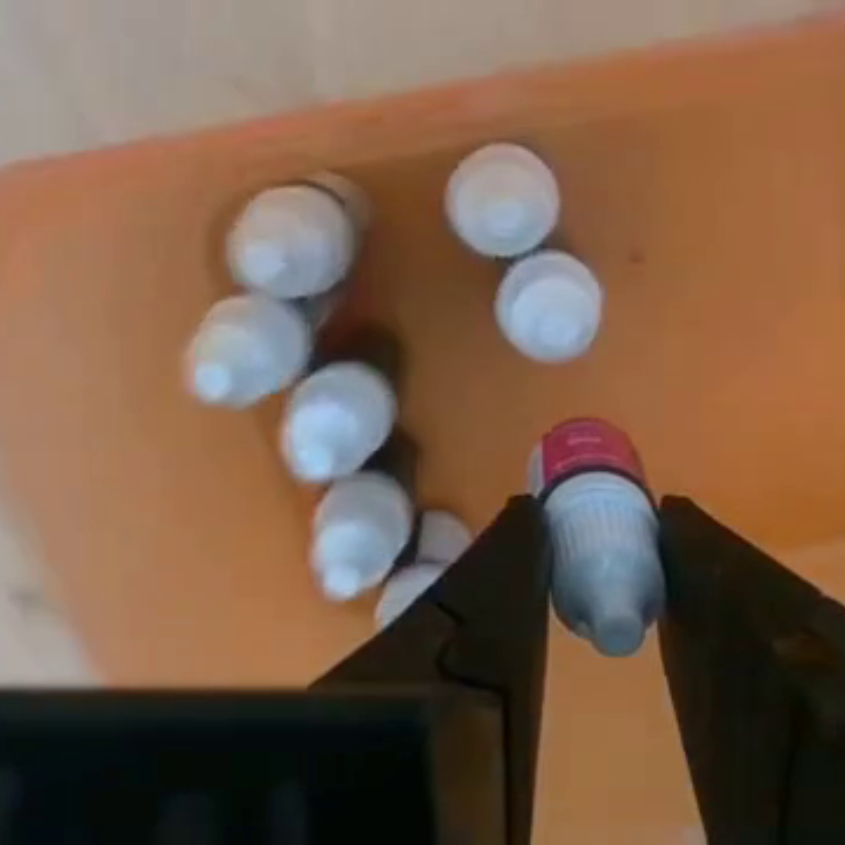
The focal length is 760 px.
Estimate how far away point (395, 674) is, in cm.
6.1
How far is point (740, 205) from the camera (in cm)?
15.5
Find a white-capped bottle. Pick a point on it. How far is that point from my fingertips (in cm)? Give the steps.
Where the fingertips would meet: pixel (605, 554), depth ≈ 10.9 cm
White-capped bottle: pixel (503, 186), depth ≈ 11.8 cm
Ahead = object depth - fingertip depth = 11.8 - 10.9 = 0.9 cm
Right of the fingertips ≈ -1.5 cm
Down from the fingertips ≈ -5.5 cm
Distance = √(ahead² + right² + down²) = √(0.9² + (-1.5)² + (-5.5)²) = 5.8 cm
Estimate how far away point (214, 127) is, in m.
0.14
